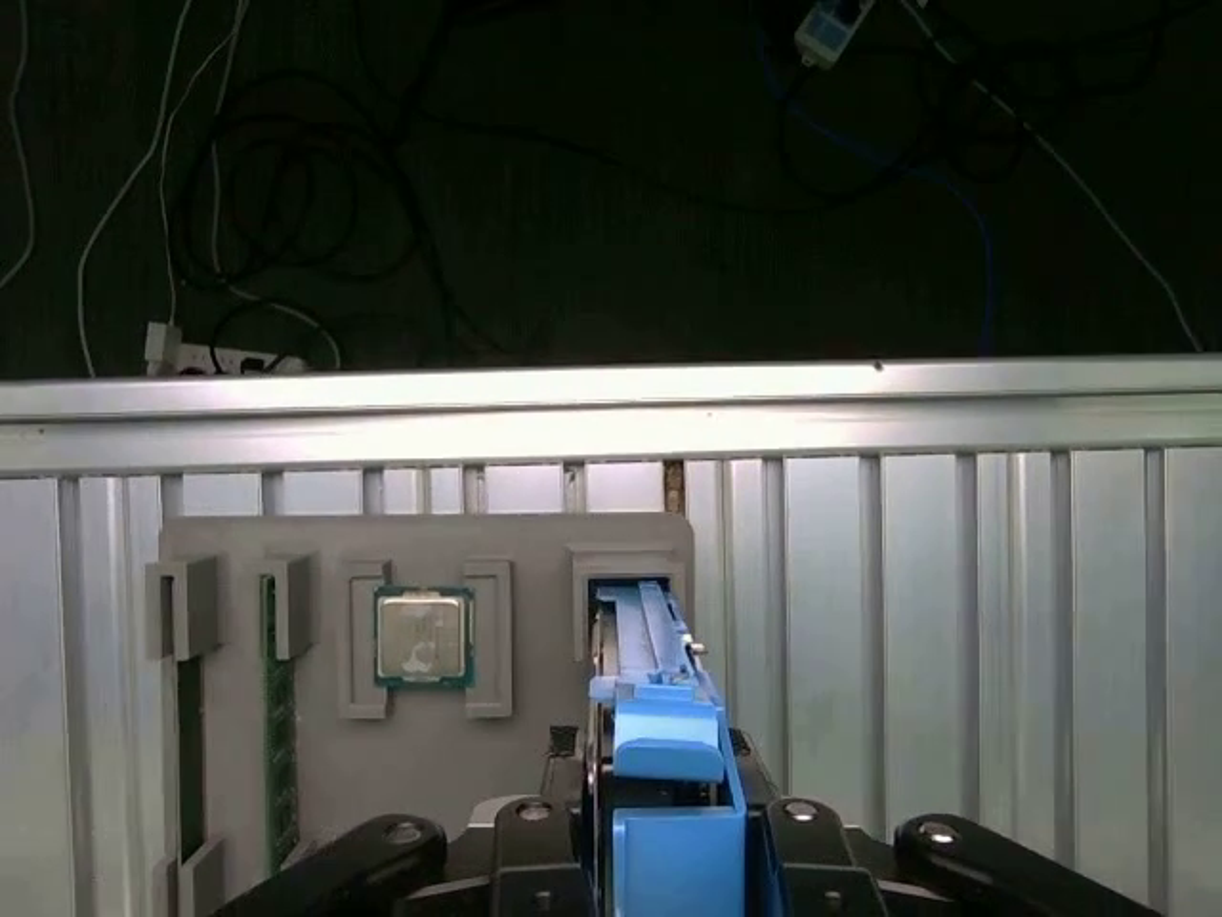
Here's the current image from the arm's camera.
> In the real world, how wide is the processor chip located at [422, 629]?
~3.4 cm
